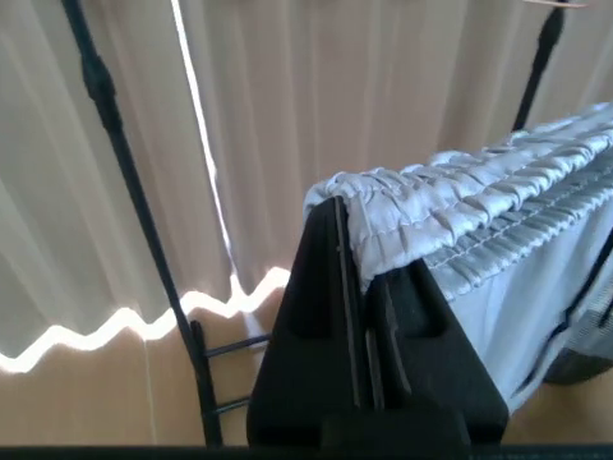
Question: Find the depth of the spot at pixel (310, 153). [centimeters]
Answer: About 103.1 cm

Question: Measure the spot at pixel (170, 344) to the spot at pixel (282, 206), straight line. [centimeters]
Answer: About 49.1 cm

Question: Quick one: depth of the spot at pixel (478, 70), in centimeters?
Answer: About 103.6 cm

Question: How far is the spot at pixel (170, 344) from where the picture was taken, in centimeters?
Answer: About 115.7 cm

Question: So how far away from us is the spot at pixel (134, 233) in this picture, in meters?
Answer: About 1.012 m

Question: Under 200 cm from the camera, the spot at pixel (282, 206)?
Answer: Yep

